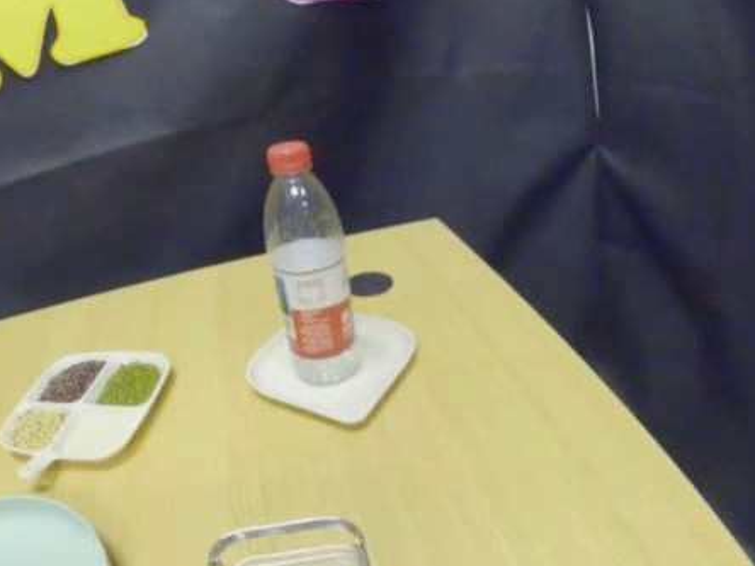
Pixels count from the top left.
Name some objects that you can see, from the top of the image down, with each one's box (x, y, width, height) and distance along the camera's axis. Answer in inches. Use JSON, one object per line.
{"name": "clear plastic bottle", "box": [264, 141, 96, 245], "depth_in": 15.5}
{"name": "white square plate", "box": [247, 313, 170, 114], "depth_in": 19.6}

